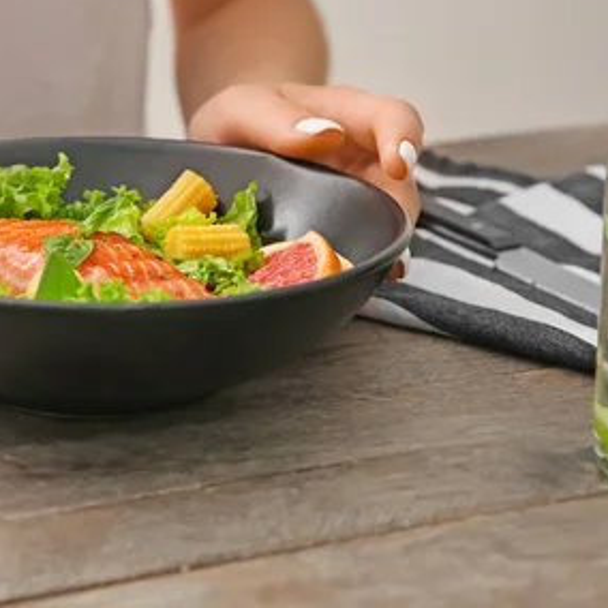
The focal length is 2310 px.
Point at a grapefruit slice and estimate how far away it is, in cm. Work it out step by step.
Location: (296, 262)
Edges: (251, 275), (335, 253)
Span in pixels = √((335 - 251)² + (275 - 253)²) = 87 px
Actual span ≈ 3.2 cm
Depth = focal length × actual span / span in pixels = 2310 × 3.2 / 87 = 85.0 cm
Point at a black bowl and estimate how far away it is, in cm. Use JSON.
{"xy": [116, 330], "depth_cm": 73.8}
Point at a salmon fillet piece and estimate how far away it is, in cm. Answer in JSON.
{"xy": [26, 260], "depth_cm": 82.6}
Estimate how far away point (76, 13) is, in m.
1.220
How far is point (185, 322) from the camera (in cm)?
73.9
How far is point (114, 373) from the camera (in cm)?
75.6
